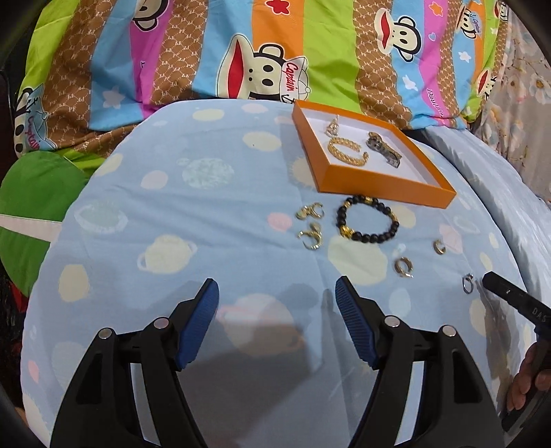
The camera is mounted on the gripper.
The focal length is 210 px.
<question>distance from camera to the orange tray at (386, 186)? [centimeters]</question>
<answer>~19.6 centimeters.</answer>
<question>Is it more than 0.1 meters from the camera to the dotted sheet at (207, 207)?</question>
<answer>Yes.</answer>
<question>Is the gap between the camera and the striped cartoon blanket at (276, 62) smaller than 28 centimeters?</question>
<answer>No.</answer>
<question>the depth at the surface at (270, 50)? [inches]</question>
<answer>~14.2 inches.</answer>
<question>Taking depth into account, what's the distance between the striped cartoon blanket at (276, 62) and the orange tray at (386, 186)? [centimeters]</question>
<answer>~38.7 centimeters.</answer>
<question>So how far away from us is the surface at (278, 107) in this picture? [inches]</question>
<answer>~13.6 inches.</answer>
